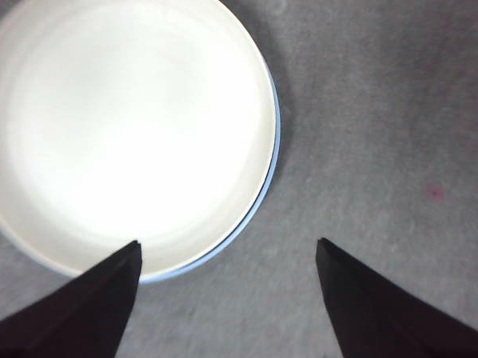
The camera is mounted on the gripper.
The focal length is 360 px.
**Robot self-check: advance 8 centimeters in gripper direction; still short of the white plate near (119, 127)?**
Yes.

**Robot self-check: advance 17 centimeters in gripper direction; still short of the blue plate near (272, 142)?**
No.

**For alignment with the blue plate near (272, 142), what lateral step should the arm take? [centimeters]**
2.8 centimeters right.

**In the gripper's frame, where vertically is the blue plate near (272, 142) compared with the gripper's line of pointing? [centimeters]**
0.1 centimeters up.

**How far sideways must you move the gripper to be aligned with the white plate near (119, 127)? [centimeters]**
8.1 centimeters left.

